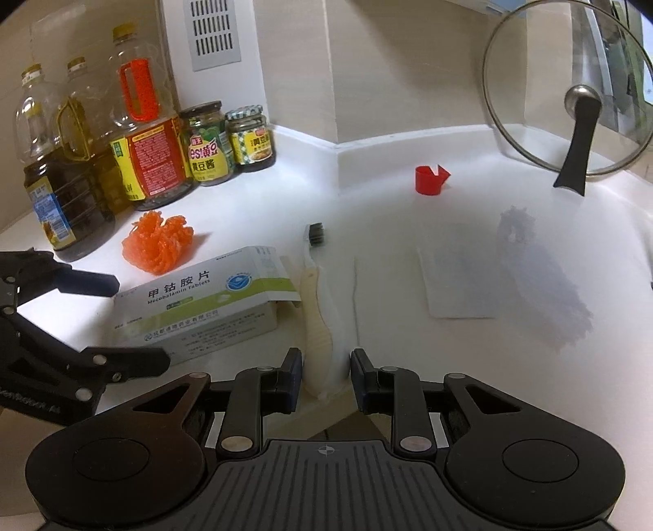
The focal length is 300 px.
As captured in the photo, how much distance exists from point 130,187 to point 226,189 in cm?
14.7

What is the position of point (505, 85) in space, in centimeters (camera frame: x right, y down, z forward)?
(33.2, -35.8, 39.9)

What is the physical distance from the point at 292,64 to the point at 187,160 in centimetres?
21.0

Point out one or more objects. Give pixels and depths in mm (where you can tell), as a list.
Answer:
- red cap (429, 180): 333 mm
- toothbrush (316, 319): 174 mm
- leaning glass lid (571, 102)
- medicine box (196, 306): 191 mm

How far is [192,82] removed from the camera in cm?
37.8

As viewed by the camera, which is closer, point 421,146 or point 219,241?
point 219,241

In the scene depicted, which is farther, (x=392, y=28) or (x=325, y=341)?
(x=392, y=28)

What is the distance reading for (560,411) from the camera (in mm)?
130

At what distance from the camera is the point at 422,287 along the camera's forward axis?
22.4 cm

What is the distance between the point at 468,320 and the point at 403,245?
9.9 cm

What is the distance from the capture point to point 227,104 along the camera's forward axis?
0.430 m

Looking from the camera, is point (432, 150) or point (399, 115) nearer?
point (399, 115)

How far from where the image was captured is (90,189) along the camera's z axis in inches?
12.05

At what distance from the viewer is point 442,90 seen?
1.137 ft

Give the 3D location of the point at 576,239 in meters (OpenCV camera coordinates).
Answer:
(0.287, -0.049, 0.257)

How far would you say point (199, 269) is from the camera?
0.716 feet

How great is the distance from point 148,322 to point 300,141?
302mm

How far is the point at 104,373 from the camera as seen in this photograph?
0.115 metres
